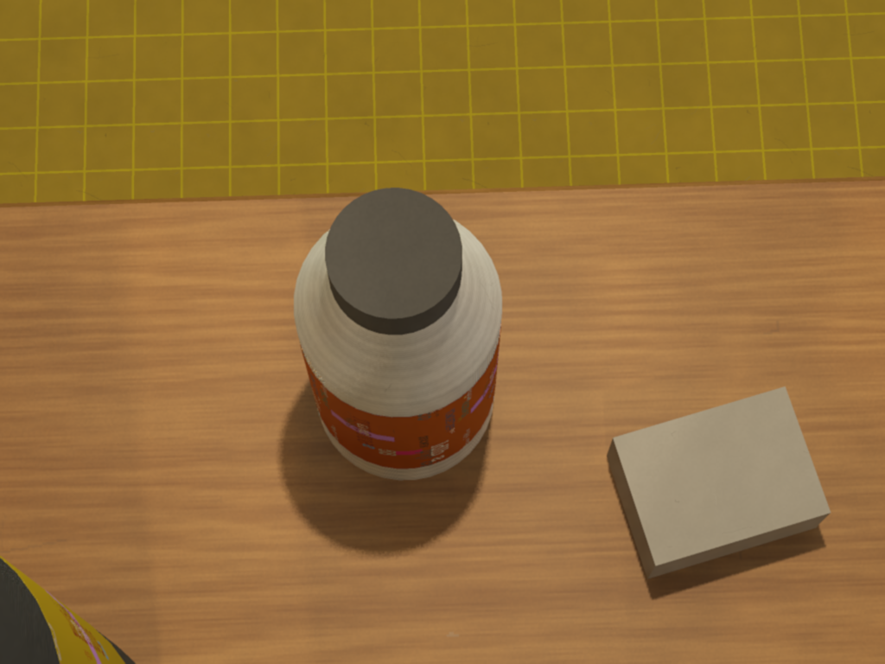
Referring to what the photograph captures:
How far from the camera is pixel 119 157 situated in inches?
55.32

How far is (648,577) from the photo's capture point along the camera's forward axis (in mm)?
532

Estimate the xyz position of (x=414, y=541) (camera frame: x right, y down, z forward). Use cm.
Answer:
(-0.8, 5.7, 53.6)

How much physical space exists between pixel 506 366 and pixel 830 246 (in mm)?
98

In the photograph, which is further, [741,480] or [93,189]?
[93,189]

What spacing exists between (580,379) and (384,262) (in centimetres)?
13.4

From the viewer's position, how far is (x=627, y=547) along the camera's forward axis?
1.757ft

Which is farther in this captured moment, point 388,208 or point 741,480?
point 741,480

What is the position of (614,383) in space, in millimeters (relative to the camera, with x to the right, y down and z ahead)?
(48, 14, 548)

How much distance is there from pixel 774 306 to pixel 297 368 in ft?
0.44

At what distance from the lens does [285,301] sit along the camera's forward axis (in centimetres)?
55.5

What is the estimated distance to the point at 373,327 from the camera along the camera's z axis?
433 mm

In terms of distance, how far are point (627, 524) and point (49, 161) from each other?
3.098ft

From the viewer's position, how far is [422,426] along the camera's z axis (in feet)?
1.58

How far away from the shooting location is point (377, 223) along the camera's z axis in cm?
43.0

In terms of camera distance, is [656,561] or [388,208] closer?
[388,208]

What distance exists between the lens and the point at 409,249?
0.43 m
